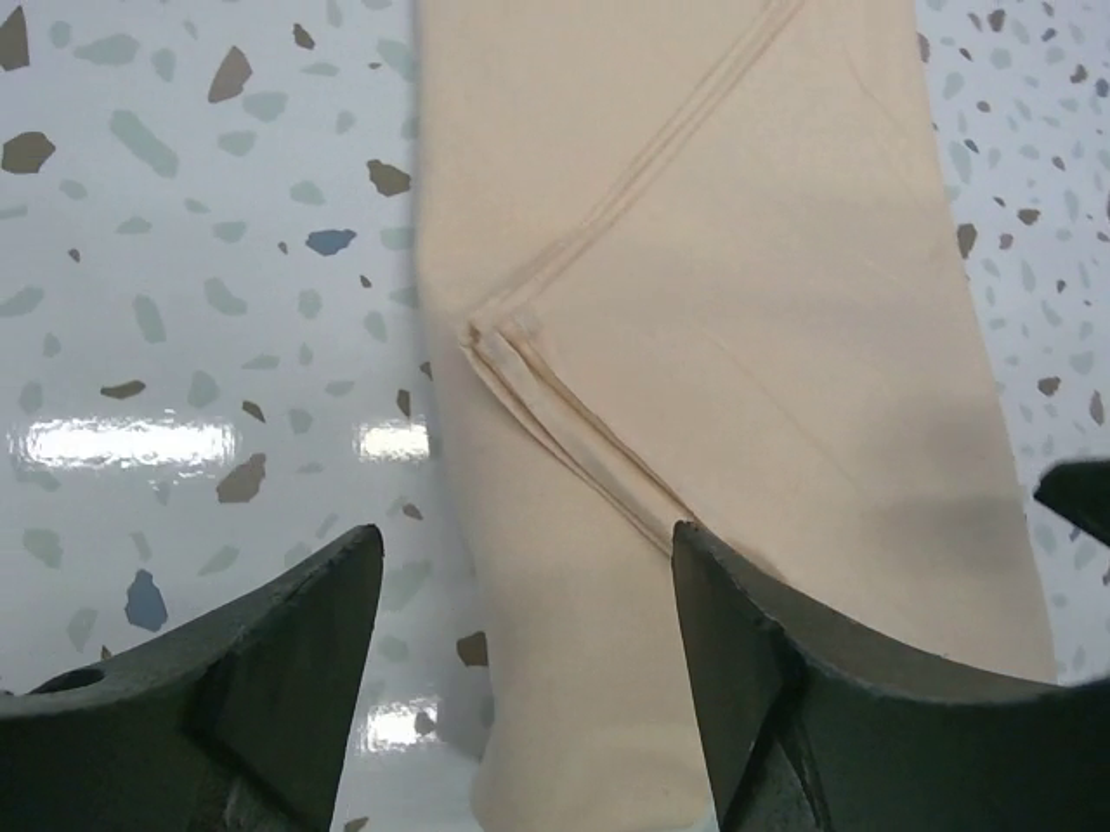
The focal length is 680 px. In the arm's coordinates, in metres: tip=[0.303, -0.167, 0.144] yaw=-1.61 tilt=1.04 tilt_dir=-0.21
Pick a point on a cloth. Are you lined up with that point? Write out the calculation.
Cloth: at (699, 312)
Going straight down, the gripper lands at: (446, 536)
Error right in the image ≈ 0.096 m
Error up in the image ≈ 0.091 m
Image right, in the arm's axes = (cos(yaw), sin(yaw)) = (cos(-1.61), sin(-1.61)) = (-0.039, -0.999)
Image up, in the arm's axes = (-sin(yaw), cos(yaw)) = (0.999, -0.039)
Move = error right × image right + error up × image up = 0.096 × (-0.039, -0.999) + 0.091 × (0.999, -0.039) = (0.087, -0.099) m
Target = tip + move = (0.303, -0.167) + (0.087, -0.099) = (0.390, -0.266) m
Distance to move = √(0.087² + (-0.099)²) = 0.132 m
Lined up (within 0.02 m)? 0.132 ≥ 0.02, so no
